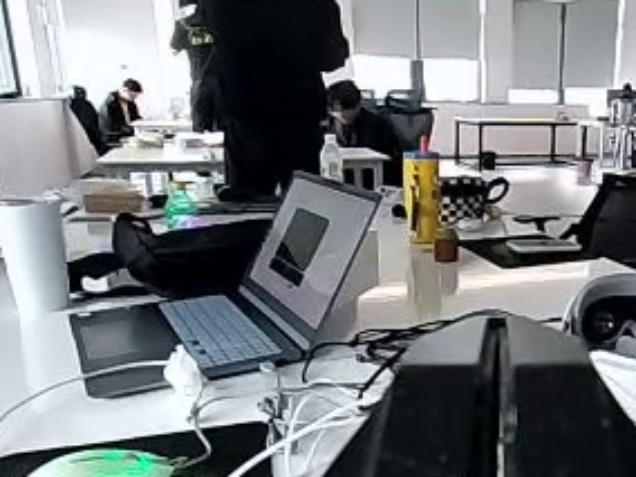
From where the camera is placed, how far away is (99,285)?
1241 mm

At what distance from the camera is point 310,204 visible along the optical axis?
1070 millimetres

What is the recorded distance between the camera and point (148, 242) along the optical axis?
3.789 feet

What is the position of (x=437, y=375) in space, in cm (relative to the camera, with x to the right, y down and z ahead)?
(1.3, 1.6, 7.6)

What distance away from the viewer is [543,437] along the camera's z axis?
64 mm

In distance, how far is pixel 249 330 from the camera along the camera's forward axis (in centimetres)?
98.4

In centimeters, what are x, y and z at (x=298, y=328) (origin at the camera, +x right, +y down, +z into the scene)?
(-2.4, 12.2, 94.2)

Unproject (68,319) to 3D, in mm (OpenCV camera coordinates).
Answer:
(-355, 123, 1118)

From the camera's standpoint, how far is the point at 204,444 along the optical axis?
2.266ft

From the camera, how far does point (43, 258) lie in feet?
3.841

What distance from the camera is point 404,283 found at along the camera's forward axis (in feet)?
4.001

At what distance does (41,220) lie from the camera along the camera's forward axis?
1168mm

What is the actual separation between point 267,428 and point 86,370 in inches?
11.34
